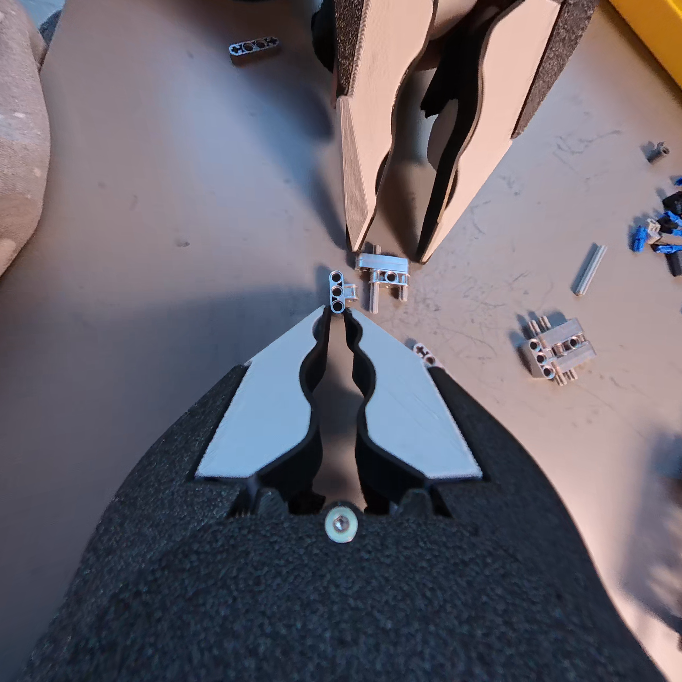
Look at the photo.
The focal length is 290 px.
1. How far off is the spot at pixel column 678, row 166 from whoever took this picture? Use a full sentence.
The estimated depth of the spot at pixel column 678, row 166 from the camera is 207 millimetres.
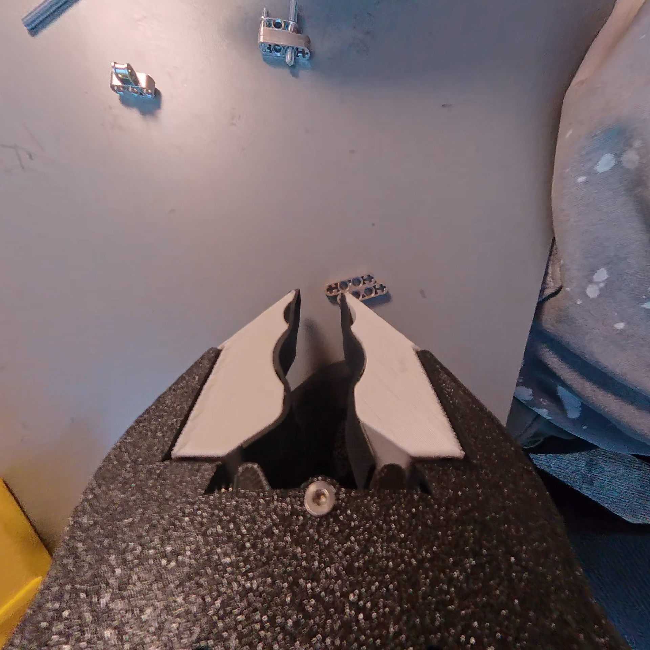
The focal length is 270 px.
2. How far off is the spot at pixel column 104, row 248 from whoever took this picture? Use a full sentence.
The estimated depth of the spot at pixel column 104, row 248 from the camera is 159 millimetres.
